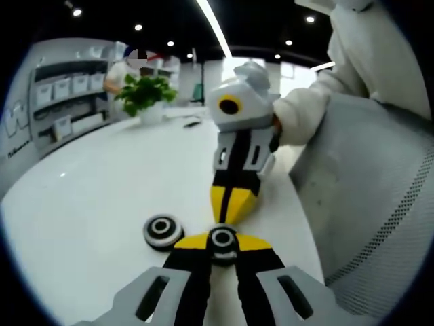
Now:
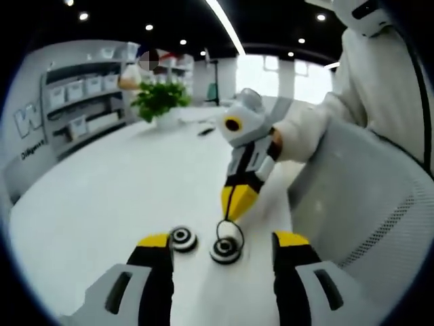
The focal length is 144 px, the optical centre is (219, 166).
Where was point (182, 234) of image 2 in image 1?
[164, 225]
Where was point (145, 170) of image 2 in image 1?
[125, 160]
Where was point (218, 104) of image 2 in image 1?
[203, 104]
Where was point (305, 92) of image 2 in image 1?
hidden
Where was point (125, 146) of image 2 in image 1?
[106, 140]
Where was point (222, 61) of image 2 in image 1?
[208, 63]
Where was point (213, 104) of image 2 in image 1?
[198, 105]
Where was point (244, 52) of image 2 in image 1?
[231, 55]
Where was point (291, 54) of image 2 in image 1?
[278, 57]
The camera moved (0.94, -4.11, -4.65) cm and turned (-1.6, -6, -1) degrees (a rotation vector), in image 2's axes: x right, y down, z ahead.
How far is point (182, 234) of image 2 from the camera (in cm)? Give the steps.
Same point in image 1: (164, 225)
Lens distortion: too large to triangulate
Depth ≈ 18.8 cm
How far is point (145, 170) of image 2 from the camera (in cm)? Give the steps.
Same point in image 1: (125, 160)
Lens distortion: too large to triangulate
Depth ≈ 38.5 cm
